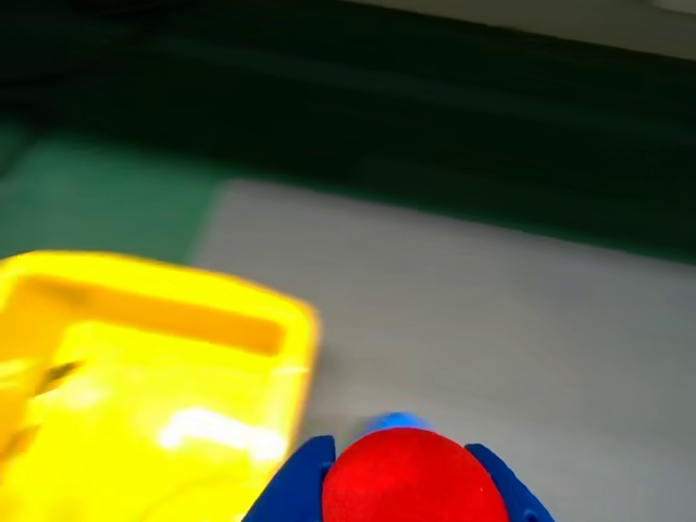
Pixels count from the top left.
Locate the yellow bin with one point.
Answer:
(x=299, y=326)
